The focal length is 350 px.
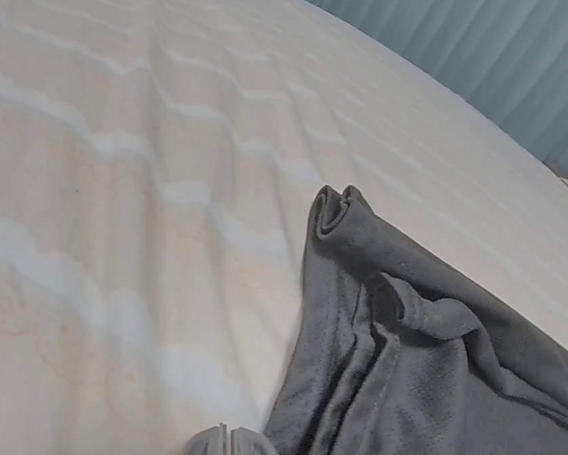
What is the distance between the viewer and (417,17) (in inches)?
54.83

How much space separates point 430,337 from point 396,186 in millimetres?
162

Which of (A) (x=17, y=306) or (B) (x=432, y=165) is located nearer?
(A) (x=17, y=306)

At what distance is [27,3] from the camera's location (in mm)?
241

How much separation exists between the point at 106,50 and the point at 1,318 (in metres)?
0.22

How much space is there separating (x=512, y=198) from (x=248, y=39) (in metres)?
0.44

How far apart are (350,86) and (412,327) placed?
37.8 centimetres

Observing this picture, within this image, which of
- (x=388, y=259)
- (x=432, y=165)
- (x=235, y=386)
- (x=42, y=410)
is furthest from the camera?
(x=432, y=165)

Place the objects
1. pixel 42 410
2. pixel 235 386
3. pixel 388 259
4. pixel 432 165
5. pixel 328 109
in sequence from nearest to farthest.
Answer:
pixel 42 410
pixel 235 386
pixel 388 259
pixel 328 109
pixel 432 165

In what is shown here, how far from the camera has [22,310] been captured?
0.09 metres

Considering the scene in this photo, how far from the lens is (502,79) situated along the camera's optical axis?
1.45 metres

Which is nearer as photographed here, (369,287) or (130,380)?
(130,380)

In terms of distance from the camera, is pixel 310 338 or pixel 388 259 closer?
pixel 310 338

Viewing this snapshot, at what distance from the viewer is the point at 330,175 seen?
9.62 inches

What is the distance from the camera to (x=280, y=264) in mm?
162

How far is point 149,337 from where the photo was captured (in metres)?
0.11

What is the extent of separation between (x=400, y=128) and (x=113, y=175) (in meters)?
0.37

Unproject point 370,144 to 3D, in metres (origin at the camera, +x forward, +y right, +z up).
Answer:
(0.327, 0.081, 0.077)

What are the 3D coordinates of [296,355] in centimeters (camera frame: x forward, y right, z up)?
(12.5, 0.5, -4.7)

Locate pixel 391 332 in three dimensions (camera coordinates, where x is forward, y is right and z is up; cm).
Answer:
(14.3, 4.6, -4.3)

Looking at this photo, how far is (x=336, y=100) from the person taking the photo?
0.37 meters

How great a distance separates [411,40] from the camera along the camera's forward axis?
1460mm

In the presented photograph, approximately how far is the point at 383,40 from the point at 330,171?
1538mm
